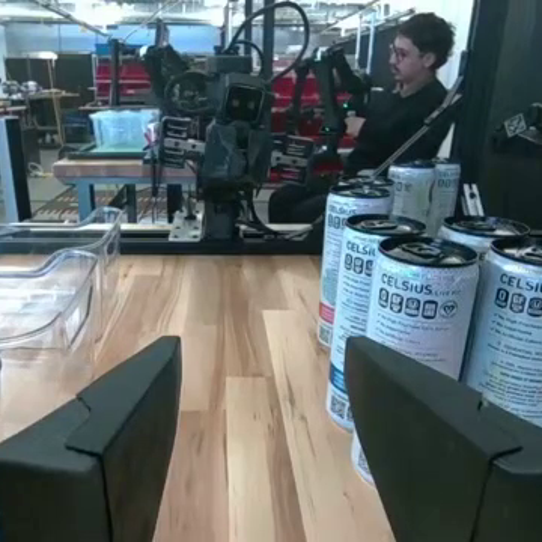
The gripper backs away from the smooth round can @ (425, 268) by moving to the left.
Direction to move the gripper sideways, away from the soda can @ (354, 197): left.
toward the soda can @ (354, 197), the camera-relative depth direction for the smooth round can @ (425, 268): farther
